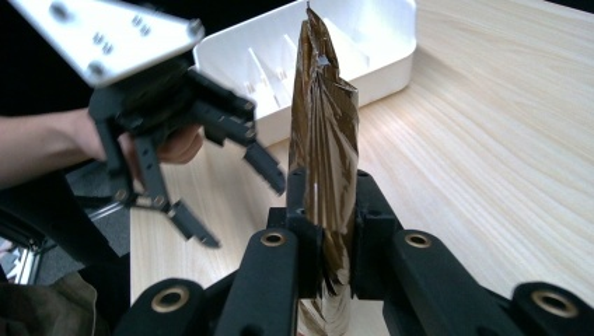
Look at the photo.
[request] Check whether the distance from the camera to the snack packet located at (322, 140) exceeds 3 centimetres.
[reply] yes
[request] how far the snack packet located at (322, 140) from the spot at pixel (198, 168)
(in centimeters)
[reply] That's roughly 31.8 centimetres.
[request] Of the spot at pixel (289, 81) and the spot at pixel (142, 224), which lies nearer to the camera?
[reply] Pretty sure it's the spot at pixel (142, 224).
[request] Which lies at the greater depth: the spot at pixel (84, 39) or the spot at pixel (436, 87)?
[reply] I'd go with the spot at pixel (436, 87).
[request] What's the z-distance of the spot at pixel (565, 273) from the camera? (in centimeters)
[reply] About 20.3 centimetres from the camera.
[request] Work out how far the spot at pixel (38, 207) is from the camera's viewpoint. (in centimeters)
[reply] Around 44.9 centimetres.
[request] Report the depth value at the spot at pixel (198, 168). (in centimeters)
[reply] Roughly 36.7 centimetres from the viewpoint.
